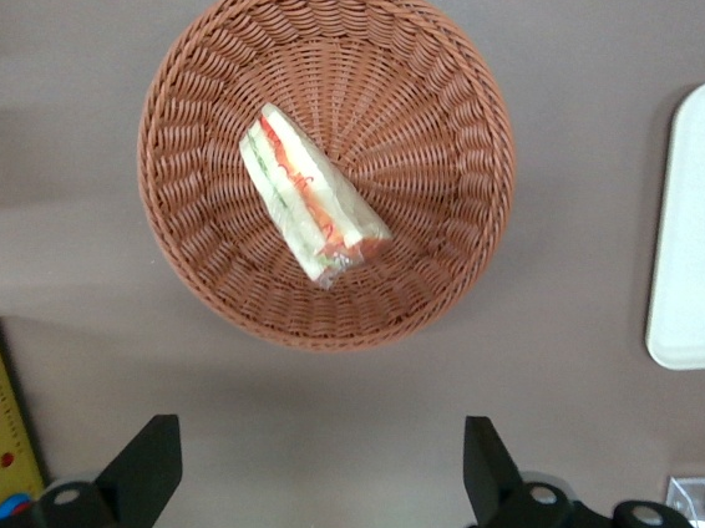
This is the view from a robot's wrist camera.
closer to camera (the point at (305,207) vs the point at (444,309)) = the point at (305,207)
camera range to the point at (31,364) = 51 centimetres
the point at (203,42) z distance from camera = 35 centimetres
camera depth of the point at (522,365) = 48 centimetres
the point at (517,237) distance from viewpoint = 44 centimetres
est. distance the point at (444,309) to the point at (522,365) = 14 centimetres
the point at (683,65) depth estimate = 38 centimetres
